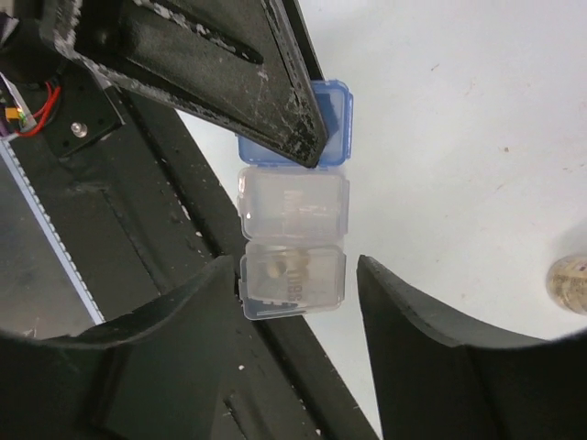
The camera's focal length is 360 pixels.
Depth estimate for the point at [276, 85], please. (in cm) Roughly is fine. Return JSON. -> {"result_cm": 11}
Which of these is closer to the viewer: the point at [473, 186] or the point at [306, 113]? Return JSON. -> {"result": "point at [306, 113]"}
Is the point at [538, 189] nearer than 60 cm to the camera or not? Return JSON. -> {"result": true}
How far does the camera sit from the point at [348, 69], in cm? Roughly is fine. Return JSON. -> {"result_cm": 35}
Any idea how far the point at [538, 189] is from the point at [79, 311], in cm? Roughly is fine. Return JSON. -> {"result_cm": 45}
Work out how far the point at [79, 311] is from the camera's viewpoint. (in cm) Roughly is fine. Return JSON. -> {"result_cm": 34}
